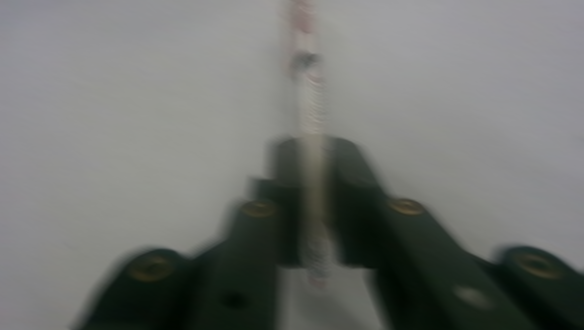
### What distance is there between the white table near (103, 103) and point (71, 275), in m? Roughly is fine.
~0.09 metres.

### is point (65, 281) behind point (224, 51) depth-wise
No.

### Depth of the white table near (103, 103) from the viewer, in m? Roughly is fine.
~0.15 metres.

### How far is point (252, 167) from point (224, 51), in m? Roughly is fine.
~0.08 metres.

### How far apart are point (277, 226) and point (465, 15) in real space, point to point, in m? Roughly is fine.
~0.19 metres.

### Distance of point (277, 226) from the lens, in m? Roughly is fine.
~0.07 metres.

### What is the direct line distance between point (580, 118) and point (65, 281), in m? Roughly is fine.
~0.24 metres.

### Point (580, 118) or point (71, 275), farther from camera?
Point (580, 118).

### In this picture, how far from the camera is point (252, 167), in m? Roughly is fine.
~0.13 metres.

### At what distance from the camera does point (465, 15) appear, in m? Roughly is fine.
~0.18 metres.

